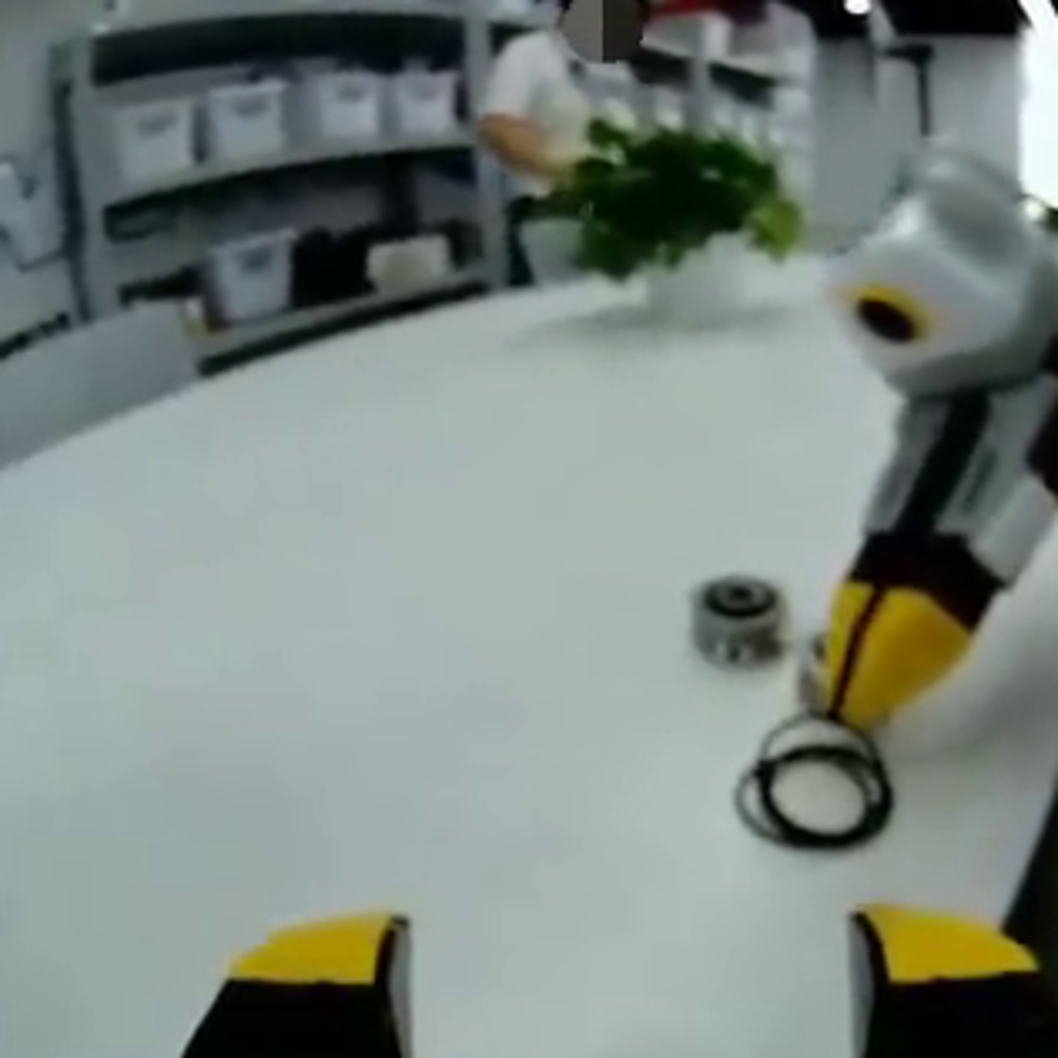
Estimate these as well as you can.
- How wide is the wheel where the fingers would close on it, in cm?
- 3.8 centimetres
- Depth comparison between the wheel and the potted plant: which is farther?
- the potted plant
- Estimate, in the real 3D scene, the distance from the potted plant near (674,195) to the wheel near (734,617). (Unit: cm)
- 74.3 centimetres
